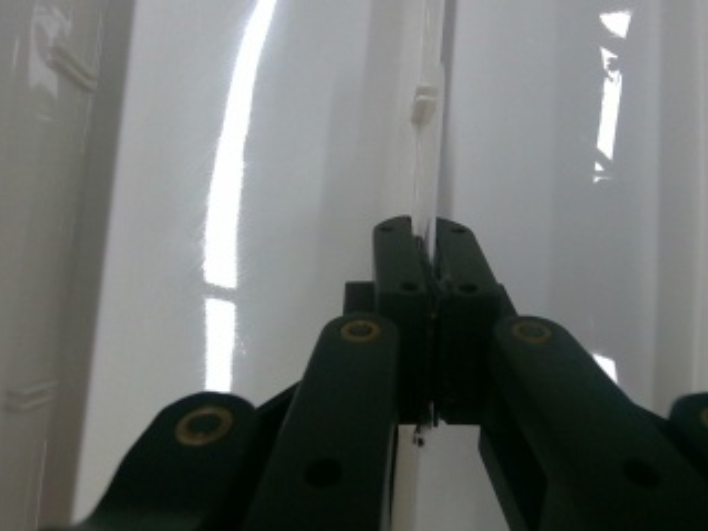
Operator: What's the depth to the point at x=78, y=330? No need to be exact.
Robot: From the lens, the point at x=78, y=330 is about 17cm away.
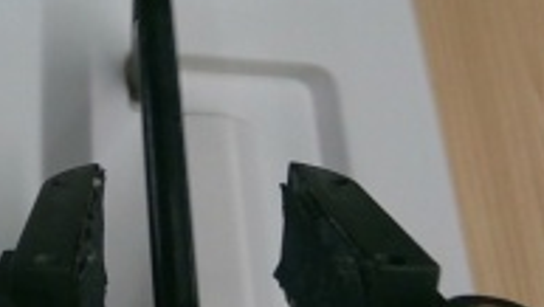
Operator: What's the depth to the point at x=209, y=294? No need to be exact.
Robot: From the lens, the point at x=209, y=294 is about 18cm away.
